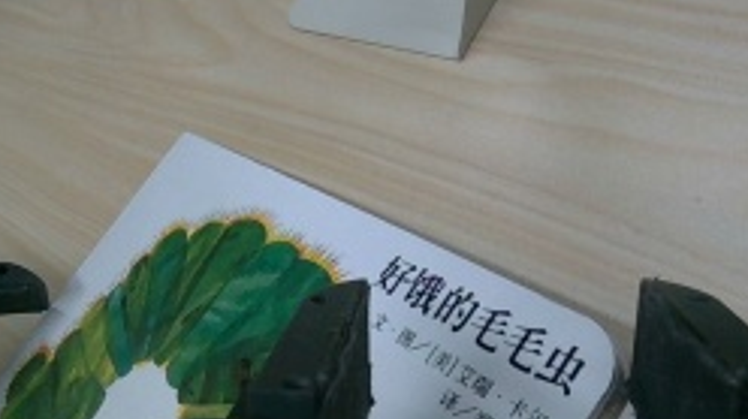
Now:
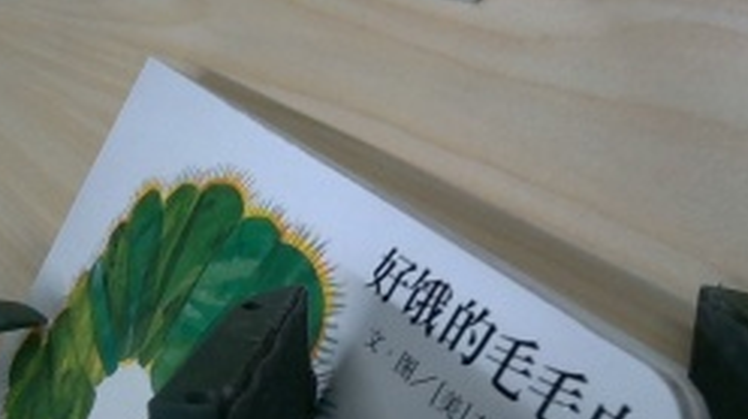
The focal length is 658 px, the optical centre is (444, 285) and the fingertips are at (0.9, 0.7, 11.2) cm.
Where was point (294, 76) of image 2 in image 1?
[310, 106]
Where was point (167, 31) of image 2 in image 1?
[193, 71]
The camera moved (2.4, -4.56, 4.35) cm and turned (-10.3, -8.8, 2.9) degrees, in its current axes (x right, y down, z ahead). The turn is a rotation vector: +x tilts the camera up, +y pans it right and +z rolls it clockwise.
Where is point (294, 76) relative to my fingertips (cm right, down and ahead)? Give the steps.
Match in image 1: (310, 106)
Lens distortion: small
Without the rotation = (310, 106) rotated by (10.3, 8.8, -2.9) degrees = (395, -19)
Shift in x = 395 - 294 = 101 px
Pixels from centre = 395 - 444 = -49 px
Depth = (focal length * move right - pixels from centre * move ahead) / shift = (658 * 2.4 - (-49) * 4.35) / 101 = (1579.2 - (-213.15)) / 101 = 1792.35 / 101 = 17.7 cm
Right of the camera = (x - centre x) * depth / focal length = (294 - 444) * 17.7 / 658 = -4.0 cm
Down from the camera = (y - centre y) * depth / focal length = (76 - 285) * 17.7 / 658 = -5.6 cm
From the fingertips = (right, down, depth) - fingertips = (-4.0, -5.6, 17.7) - (0.9, 0.7, 11.2) = (-4.9, -6.3, 6.5) cm
If I closed now, would that point be between the fingertips? no
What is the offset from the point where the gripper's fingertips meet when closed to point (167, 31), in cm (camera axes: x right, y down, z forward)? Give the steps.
Match in image 1: (193, 71)
Lens distortion: small
Without the rotation = (193, 71) rotated by (10.3, 8.8, -2.9) degrees = (276, -44)
Shift in x = 276 - 167 = 109 px
Pixels from centre = 276 - 444 = -168 px
Depth = (focal length * move right - pixels from centre * move ahead) / shift = (658 * 2.4 - (-168) * 4.35) / 109 = (1579.2 - (-730.8)) / 109 = 2310 / 109 = 21.2 cm
Right of the camera = (x - centre x) * depth / focal length = (167 - 444) * 21.2 / 658 = -8.9 cm
Down from the camera = (y - centre y) * depth / focal length = (31 - 285) * 21.2 / 658 = -8.2 cm
From the fingertips = (right, down, depth) - fingertips = (-8.9, -8.2, 21.2) - (0.9, 0.7, 11.2) = (-9.8, -8.9, 10.0) cm
If I closed now, would that point be between the fingertips? no
